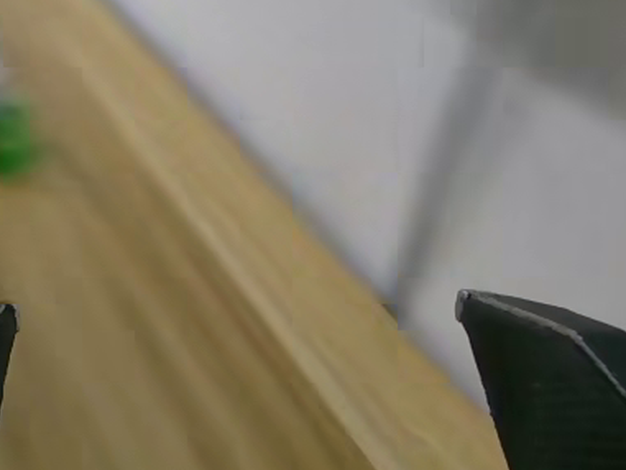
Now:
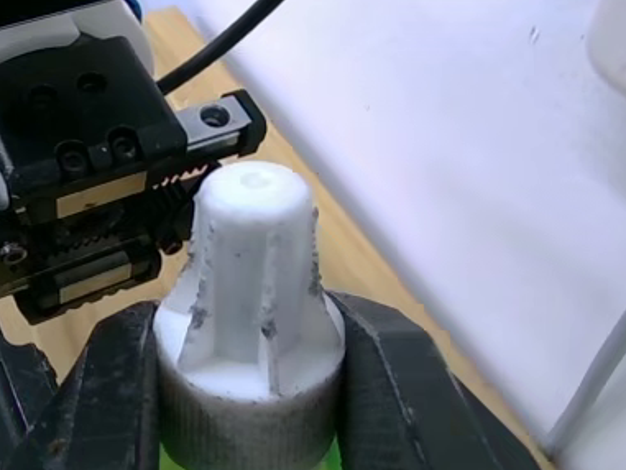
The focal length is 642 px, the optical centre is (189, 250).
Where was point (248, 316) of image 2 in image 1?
moved
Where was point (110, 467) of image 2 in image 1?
on the gripper
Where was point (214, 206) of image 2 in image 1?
moved
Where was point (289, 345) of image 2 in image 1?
moved
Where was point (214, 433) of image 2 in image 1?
on the gripper
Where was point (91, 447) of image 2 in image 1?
on the gripper
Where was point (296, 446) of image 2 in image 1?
on the gripper
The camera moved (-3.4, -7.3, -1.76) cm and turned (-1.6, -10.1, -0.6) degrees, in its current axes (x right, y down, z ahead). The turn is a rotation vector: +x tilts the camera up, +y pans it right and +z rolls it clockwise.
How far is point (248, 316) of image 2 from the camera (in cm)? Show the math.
Match in image 1: it moved, so can't triangulate
Estimated depth: about 7.8 cm
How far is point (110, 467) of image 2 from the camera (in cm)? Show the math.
Match in image 1: it moves with the camera, so can't triangulate
Estimated depth: about 6.2 cm
